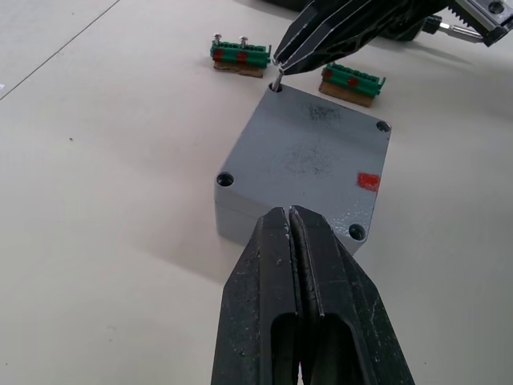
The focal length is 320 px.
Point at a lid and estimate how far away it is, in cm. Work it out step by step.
Pixel: (309, 156)
Endpoints: (238, 140), (377, 189)
Apparent size = sqrt((377 - 238)^2 + (189 - 140)^2) = 147 px
Physical size: about 6.8 cm
Distance from the camera = focal length * physical size / apparent size = 320 * 6.8 / 147 = 14.8 cm
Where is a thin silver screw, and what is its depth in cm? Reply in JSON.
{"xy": [277, 82], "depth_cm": 16.5}
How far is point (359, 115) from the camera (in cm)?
16.4
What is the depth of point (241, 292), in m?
0.063
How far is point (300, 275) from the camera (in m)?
0.068
